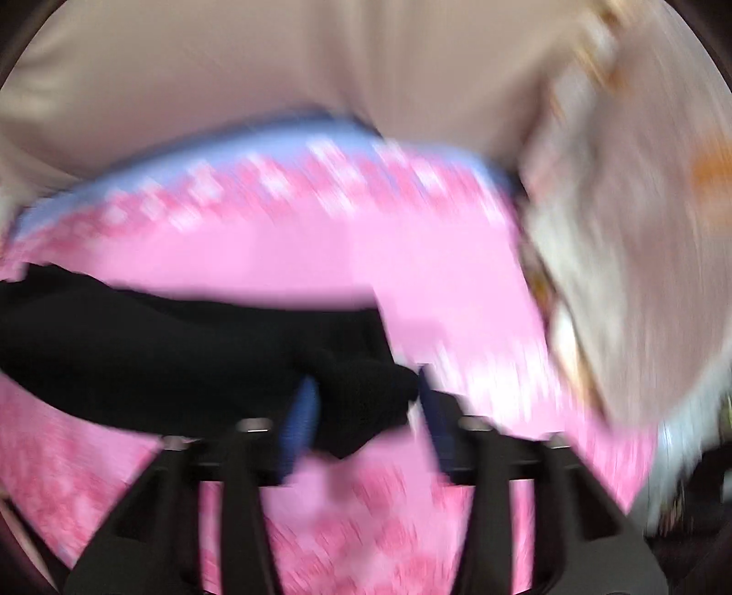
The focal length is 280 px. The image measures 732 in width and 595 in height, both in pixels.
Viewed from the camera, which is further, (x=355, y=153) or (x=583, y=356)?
(x=355, y=153)

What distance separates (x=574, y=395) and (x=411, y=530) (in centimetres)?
20.2

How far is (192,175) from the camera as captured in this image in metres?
0.324

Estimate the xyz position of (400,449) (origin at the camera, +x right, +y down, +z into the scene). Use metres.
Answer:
(0.028, 0.115, 0.194)

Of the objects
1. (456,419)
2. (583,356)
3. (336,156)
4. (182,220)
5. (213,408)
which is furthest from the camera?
(336,156)

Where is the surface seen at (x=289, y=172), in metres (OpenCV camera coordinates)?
(-0.100, -0.169, 0.339)

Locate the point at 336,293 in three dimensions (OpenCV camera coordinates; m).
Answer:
(-0.026, -0.005, 0.259)

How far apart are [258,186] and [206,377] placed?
0.242 metres

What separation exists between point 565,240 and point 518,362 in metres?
0.163

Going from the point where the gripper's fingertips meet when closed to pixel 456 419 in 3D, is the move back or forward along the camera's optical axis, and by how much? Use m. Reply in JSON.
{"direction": "back", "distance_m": 0.046}

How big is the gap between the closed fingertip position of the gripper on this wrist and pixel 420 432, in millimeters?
108

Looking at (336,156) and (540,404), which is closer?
(540,404)

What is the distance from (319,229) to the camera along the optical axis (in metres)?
0.297

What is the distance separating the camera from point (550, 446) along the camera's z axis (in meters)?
0.063

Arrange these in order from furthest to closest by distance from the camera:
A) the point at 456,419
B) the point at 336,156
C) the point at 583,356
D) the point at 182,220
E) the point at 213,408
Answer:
the point at 336,156, the point at 182,220, the point at 583,356, the point at 213,408, the point at 456,419

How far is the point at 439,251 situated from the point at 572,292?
0.537 feet

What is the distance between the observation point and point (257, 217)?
30.1cm

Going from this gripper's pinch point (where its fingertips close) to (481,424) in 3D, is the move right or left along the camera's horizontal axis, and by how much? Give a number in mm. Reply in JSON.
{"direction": "right", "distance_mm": 35}

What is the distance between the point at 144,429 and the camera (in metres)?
0.170

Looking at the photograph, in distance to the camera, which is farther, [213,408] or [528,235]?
[528,235]

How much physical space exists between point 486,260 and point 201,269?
313 millimetres

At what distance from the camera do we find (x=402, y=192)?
340 millimetres

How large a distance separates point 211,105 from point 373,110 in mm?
222

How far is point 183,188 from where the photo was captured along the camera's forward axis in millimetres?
314

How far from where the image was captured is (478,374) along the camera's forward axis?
0.228 meters

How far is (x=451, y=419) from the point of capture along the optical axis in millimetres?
84

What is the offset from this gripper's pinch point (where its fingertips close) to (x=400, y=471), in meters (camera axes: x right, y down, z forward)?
(0.026, 0.094, 0.055)
